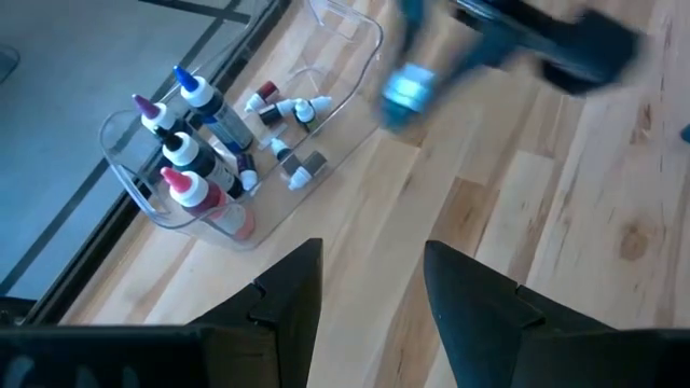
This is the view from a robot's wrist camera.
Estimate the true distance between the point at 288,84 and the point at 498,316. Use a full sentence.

The distance of the point at 288,84 from the point at 498,316 is about 17.1 inches.

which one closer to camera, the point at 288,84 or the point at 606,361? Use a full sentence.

Of the point at 606,361 and the point at 288,84, the one nearer the lens is the point at 606,361.

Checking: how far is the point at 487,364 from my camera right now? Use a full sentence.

In this image, the depth of the point at 487,364 is roughly 2.8 inches.

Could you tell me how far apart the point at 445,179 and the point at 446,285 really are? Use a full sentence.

From the point at 445,179 to the point at 446,285 it is 10.8 inches.

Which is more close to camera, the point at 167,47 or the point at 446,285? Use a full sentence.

Weighing the point at 167,47 against the point at 446,285 for camera distance, the nearer is the point at 446,285.

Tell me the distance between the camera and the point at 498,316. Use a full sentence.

The range from the camera to the point at 498,316 is 2.6 inches.

